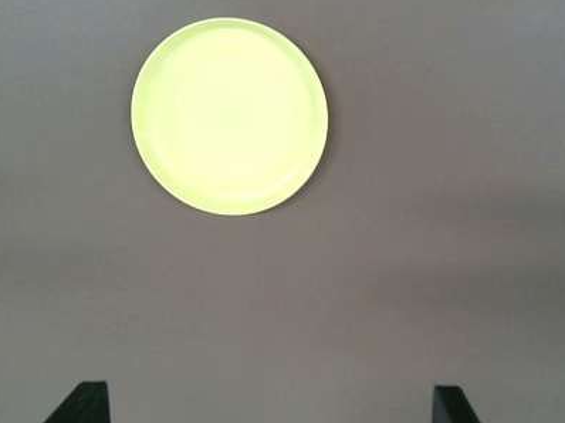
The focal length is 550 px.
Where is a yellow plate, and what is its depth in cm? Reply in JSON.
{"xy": [232, 115], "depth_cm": 53.1}
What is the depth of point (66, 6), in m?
0.514
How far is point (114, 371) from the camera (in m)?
0.601
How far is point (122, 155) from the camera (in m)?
0.546
